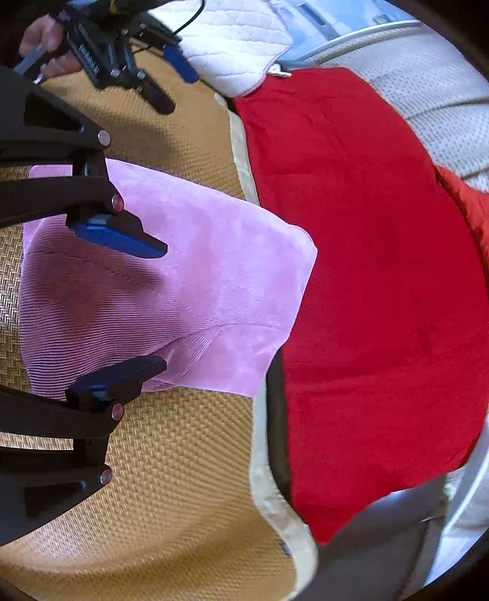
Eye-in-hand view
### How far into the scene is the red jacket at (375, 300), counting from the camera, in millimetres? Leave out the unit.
308

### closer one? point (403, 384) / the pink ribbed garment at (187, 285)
pink ribbed garment at (187, 285)

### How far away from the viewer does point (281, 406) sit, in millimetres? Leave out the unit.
321

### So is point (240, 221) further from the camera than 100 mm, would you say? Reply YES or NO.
YES.

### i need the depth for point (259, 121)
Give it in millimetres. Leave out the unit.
440

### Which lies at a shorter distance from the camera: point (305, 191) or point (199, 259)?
point (199, 259)

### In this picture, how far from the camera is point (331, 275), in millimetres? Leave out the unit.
340

